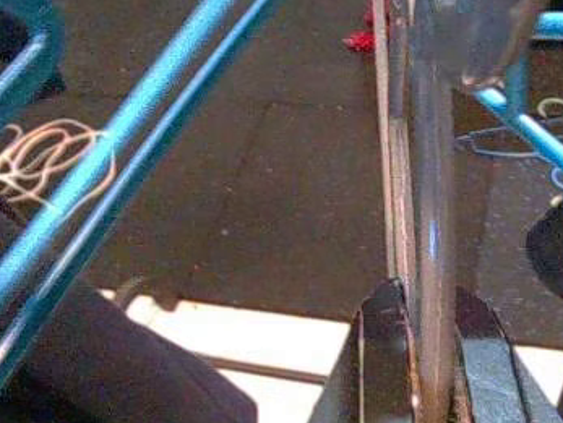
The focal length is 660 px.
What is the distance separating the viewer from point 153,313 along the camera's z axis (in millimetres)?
1106

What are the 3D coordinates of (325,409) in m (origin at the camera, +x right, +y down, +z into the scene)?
(0.005, 0.024, 0.078)

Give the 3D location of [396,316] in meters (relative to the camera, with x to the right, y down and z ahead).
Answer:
(0.015, 0.014, 0.083)

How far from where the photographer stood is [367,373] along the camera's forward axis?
0.07 meters

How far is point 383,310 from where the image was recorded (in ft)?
0.28

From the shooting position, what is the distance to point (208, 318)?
42.40 inches

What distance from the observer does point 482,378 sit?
2.90 inches

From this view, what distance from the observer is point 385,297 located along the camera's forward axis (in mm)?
88

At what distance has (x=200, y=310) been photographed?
108.9 cm

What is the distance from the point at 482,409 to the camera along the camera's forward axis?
0.07m

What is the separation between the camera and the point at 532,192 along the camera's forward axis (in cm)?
106.4
